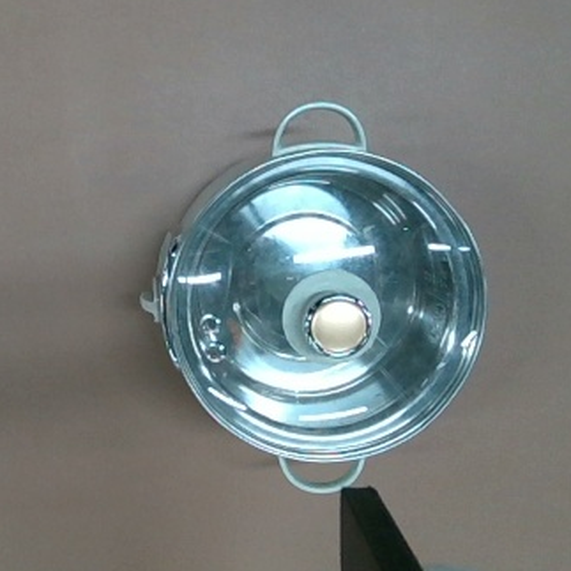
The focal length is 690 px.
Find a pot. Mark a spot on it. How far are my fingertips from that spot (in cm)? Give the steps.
Where the fingertips would meet: pixel (139, 501), depth ≈ 16.4 cm
Pot: pixel (315, 301), depth ≈ 47.8 cm
Forward = object depth − fingertip depth = 47.8 − 16.4 = 31.4 cm
Right of the fingertips ≈ 10.2 cm
Down from the fingertips ≈ -2.5 cm
Straight-line distance = √(forward² + right² + down²) = √(31.4² + 10.2² + (-2.5)²) = 33.1 cm
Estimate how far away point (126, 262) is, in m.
0.650
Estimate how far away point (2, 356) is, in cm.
66.4
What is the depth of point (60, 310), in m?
0.658
